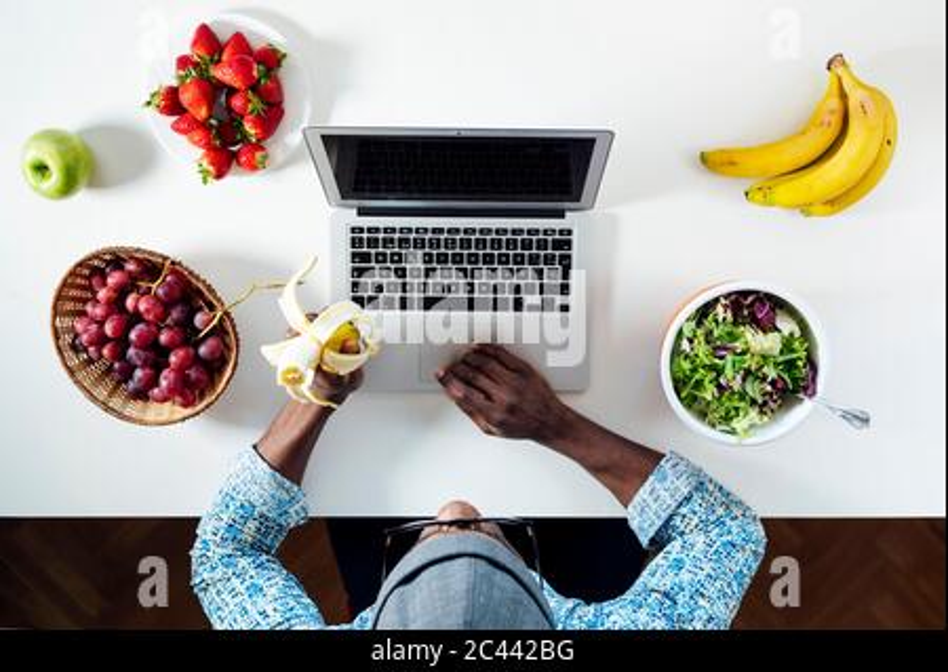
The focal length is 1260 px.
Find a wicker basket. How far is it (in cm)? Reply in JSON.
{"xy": [100, 369], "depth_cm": 149.5}
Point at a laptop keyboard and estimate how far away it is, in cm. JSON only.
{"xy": [462, 268], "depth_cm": 152.8}
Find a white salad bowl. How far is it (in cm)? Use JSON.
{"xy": [788, 405], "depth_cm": 149.1}
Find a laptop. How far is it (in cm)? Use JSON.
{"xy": [462, 243], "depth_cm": 152.4}
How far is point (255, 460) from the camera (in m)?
1.515
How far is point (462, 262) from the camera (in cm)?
152.6
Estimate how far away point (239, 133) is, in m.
1.505
